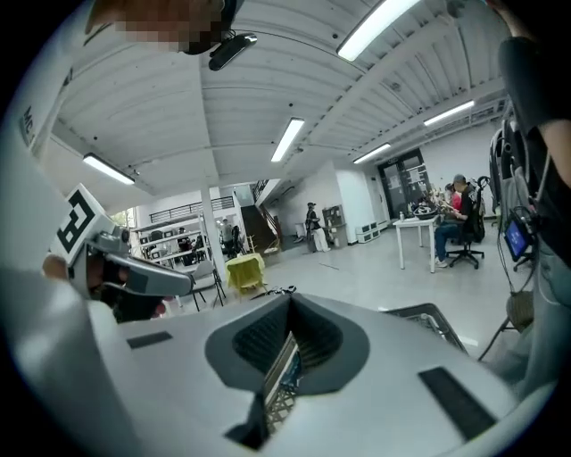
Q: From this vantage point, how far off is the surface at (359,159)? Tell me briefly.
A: The surface at (359,159) appears at a camera distance of 3.52 m.
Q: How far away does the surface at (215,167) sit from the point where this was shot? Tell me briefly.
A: The depth of the surface at (215,167) is 2.73 m.
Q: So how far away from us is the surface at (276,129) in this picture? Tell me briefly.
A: From where the picture was taken, the surface at (276,129) is about 2.30 m away.
